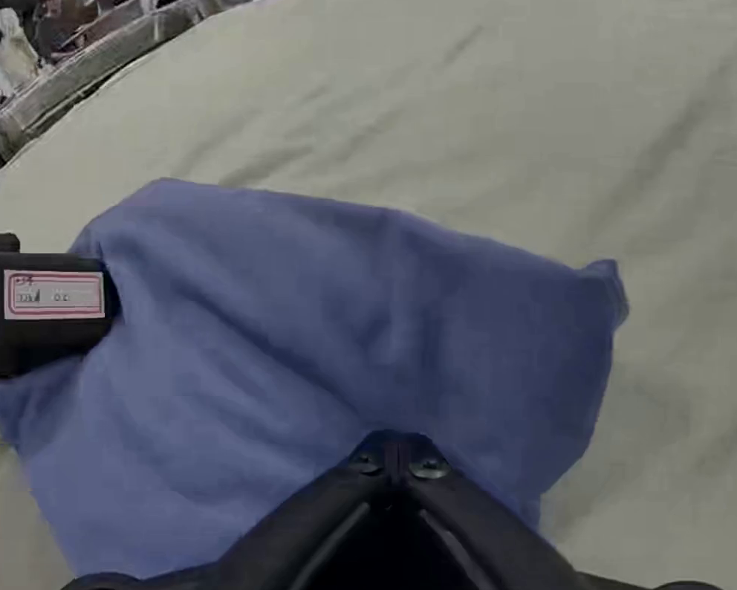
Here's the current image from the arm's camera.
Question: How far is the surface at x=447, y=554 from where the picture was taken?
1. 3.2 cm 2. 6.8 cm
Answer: 2.

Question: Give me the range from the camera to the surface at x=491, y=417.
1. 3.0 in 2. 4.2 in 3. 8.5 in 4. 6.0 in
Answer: 2.

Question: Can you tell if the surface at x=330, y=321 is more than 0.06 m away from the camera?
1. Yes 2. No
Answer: 1.

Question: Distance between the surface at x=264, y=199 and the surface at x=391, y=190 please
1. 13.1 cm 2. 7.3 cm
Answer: 2.

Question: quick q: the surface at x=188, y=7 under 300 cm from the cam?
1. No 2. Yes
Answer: 2.

